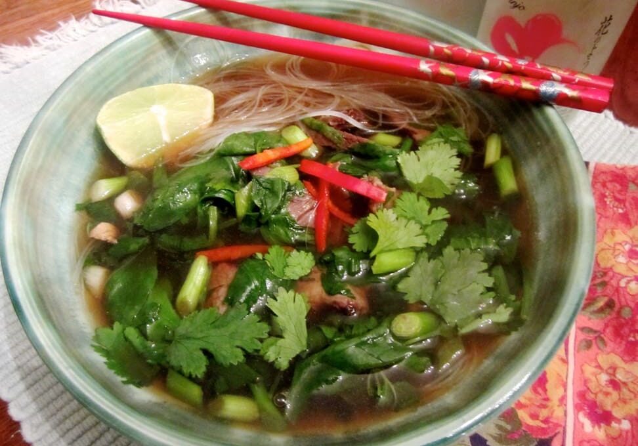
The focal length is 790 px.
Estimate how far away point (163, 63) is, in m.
0.377
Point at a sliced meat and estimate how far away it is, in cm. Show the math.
Pixel: (329, 300)
Edge pixels: (295, 284), (369, 309)
Apparent size = √((369 − 295)² + (309 − 284)²) = 78 px
Real size ≈ 3.0 cm
Depth = focal length × real size ÷ apparent size = 790 × 3.0 ÷ 78 = 30.4 cm
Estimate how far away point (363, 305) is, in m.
0.306
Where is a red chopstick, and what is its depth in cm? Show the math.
Pixel: (392, 64)
Edge pixels: (97, 13), (605, 103)
Apparent size = √((605 − 97)² + (103 − 13)²) = 516 px
Real size ≈ 21.7 cm
Depth = focal length × real size ÷ apparent size = 790 × 21.7 ÷ 516 = 33.2 cm
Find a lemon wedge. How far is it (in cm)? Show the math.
Pixel: (154, 122)
Edge pixels: (104, 139), (213, 101)
Apparent size = √((213 − 104)² + (139 − 101)²) = 115 px
Real size ≈ 5.2 cm
Depth = focal length × real size ÷ apparent size = 790 × 5.2 ÷ 115 = 35.7 cm
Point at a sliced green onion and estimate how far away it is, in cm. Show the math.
Pixel: (193, 286)
Edge pixels: (182, 316), (205, 257)
Apparent size = √((205 − 182)² + (316 − 257)²) = 63 px
Real size ≈ 2.5 cm
Depth = focal length × real size ÷ apparent size = 790 × 2.5 ÷ 63 = 31.3 cm
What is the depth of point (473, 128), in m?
0.358
